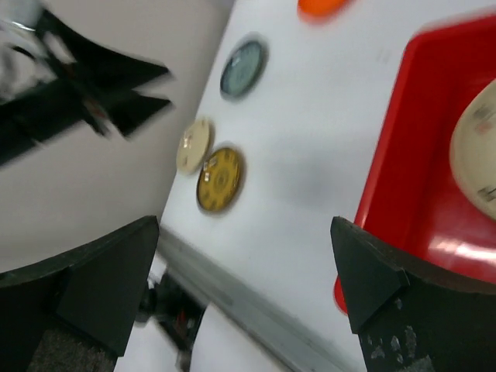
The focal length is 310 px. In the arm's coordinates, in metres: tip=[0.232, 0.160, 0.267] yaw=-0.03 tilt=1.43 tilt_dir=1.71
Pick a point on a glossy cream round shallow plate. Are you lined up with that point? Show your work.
Glossy cream round shallow plate: at (473, 150)
Where the gripper would land if it went straight down: (443, 282)
Offset right in the picture: about 0.068 m
Offset up in the picture: about 0.102 m
Picture right, in the arm's axes = (cos(yaw), sin(yaw)) = (cos(-0.03), sin(-0.03)) = (1.000, -0.030)
Picture up, in the arm's axes = (-sin(yaw), cos(yaw)) = (0.030, 1.000)
Move = offset right * picture right + offset up * picture up = 0.068 * (1.000, -0.030) + 0.102 * (0.030, 1.000) = (0.071, 0.100) m
Target = tip + move = (0.232, 0.160) + (0.071, 0.100) = (0.303, 0.260) m
Length of the move = sqrt(0.071^2 + 0.100^2) = 0.123 m
Lined up (within 0.02 m)? 0.123 >= 0.02, so no
